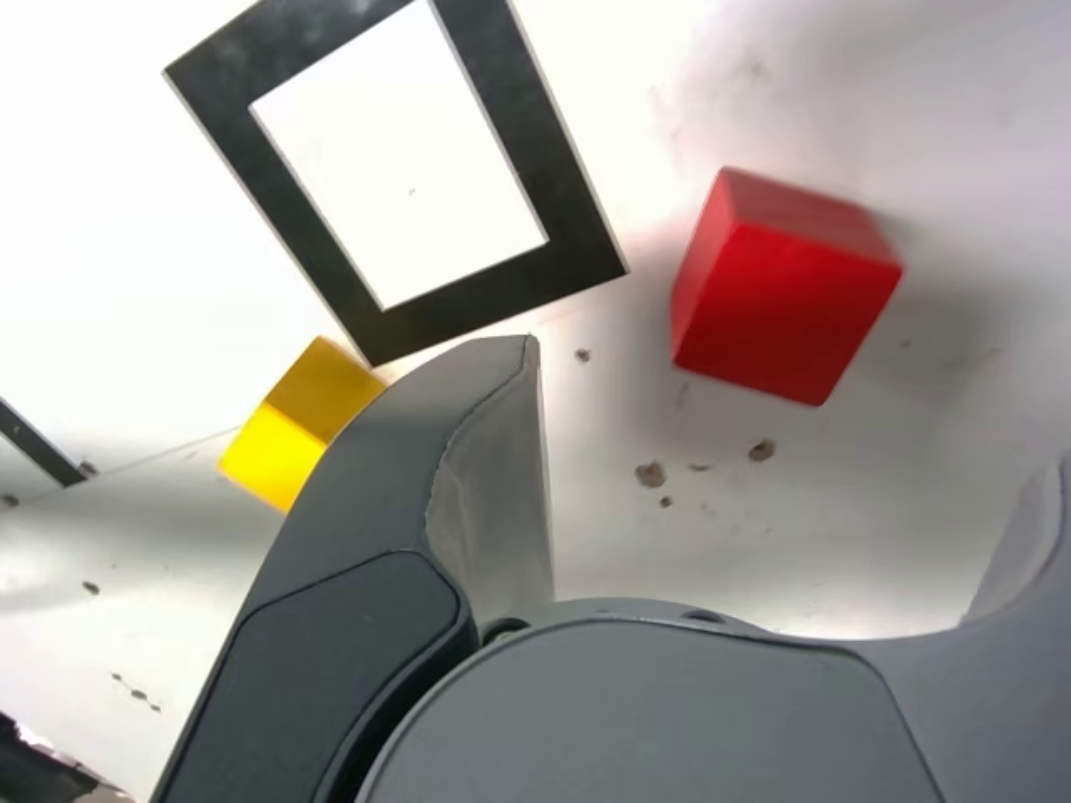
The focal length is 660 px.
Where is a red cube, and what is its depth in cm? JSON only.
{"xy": [790, 271], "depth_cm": 14.5}
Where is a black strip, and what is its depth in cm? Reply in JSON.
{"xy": [27, 434], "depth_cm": 28.8}
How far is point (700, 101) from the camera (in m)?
0.16
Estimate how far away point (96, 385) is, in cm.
26.3
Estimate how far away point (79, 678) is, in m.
0.43
